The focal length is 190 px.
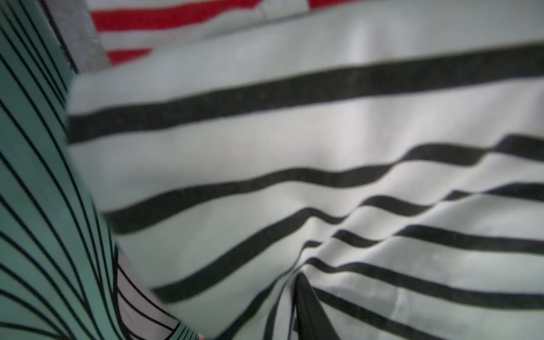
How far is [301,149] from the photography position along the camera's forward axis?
5.7 cm

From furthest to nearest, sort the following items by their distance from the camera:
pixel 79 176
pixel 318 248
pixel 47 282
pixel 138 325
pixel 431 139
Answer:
pixel 138 325, pixel 79 176, pixel 47 282, pixel 318 248, pixel 431 139

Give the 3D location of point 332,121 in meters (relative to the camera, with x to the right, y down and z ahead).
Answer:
(0.018, -0.014, 0.053)

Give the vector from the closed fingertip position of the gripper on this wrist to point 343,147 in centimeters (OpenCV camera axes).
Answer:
(2.3, -5.8, -3.7)

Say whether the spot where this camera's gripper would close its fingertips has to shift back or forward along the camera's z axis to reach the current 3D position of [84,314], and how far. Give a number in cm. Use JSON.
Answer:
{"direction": "forward", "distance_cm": 3.4}

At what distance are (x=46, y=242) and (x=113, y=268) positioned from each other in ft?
0.16

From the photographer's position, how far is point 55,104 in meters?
0.13

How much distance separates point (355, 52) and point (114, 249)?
0.20 m

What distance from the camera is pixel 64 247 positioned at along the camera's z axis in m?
0.12

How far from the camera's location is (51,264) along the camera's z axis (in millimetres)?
115

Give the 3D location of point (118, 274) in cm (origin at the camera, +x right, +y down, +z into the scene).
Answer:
(-12.1, 7.5, 15.3)

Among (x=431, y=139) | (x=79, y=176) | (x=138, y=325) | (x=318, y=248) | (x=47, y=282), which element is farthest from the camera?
(x=138, y=325)

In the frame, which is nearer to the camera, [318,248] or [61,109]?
[318,248]

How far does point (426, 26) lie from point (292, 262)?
3.38 inches

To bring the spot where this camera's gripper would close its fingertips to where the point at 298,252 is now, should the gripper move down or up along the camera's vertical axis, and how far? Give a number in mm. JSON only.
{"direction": "up", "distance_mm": 18}

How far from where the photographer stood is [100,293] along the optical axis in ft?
0.46

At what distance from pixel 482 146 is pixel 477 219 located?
0.097 ft

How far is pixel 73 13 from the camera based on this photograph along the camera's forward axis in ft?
0.27

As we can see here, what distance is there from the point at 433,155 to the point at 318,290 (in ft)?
0.26

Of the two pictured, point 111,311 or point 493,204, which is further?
point 111,311

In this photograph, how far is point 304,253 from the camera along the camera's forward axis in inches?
3.48

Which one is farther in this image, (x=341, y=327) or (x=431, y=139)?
(x=341, y=327)

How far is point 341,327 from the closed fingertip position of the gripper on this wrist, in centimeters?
4.3

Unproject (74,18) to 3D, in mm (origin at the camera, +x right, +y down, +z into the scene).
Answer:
(-83, -63, 82)

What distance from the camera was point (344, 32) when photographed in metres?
0.05

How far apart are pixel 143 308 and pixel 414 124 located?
9.01 inches

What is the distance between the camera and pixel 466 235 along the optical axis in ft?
0.24
